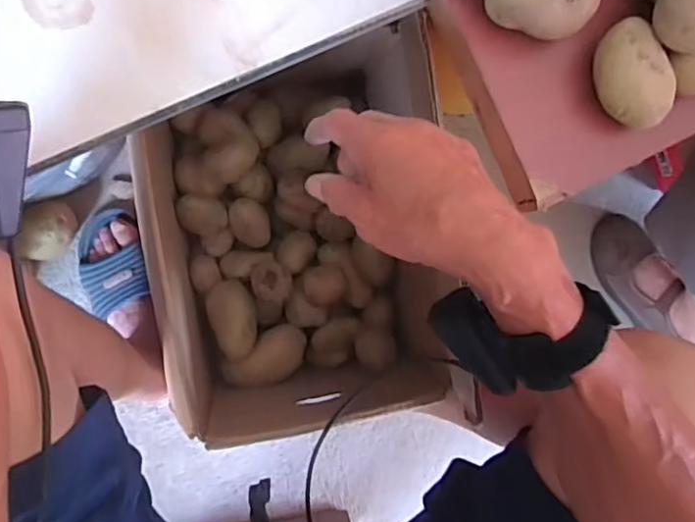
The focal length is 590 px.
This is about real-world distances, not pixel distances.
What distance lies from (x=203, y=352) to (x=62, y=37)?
1.387ft

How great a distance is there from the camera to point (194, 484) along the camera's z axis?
0.839 meters

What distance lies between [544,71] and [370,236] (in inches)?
8.48

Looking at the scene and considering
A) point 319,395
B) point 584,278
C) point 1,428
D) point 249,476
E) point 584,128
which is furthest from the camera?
point 584,278

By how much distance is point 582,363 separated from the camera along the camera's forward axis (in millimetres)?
324

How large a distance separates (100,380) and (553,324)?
1.201 ft

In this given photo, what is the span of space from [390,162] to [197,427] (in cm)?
38.4

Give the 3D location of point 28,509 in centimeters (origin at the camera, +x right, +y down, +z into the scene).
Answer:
(-19.0, 14.8, 35.2)

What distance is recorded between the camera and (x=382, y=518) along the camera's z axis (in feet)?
2.898

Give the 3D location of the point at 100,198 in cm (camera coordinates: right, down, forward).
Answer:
(-33.6, -8.5, 78.9)

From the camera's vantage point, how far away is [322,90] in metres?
0.775

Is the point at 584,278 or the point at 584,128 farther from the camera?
the point at 584,278

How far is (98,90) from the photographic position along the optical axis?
1.348 feet

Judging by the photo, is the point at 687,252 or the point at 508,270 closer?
the point at 508,270

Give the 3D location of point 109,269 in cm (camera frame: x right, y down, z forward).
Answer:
(-31.1, 1.1, 76.1)

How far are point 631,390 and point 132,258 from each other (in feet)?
2.015

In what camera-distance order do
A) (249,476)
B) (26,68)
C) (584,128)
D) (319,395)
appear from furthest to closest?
(249,476) → (319,395) → (584,128) → (26,68)

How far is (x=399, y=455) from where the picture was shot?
889 millimetres

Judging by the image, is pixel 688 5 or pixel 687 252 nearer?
pixel 688 5

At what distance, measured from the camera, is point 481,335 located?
0.361 m

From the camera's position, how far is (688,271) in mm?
784

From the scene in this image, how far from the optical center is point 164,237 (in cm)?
58.9

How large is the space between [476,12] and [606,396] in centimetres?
28.6
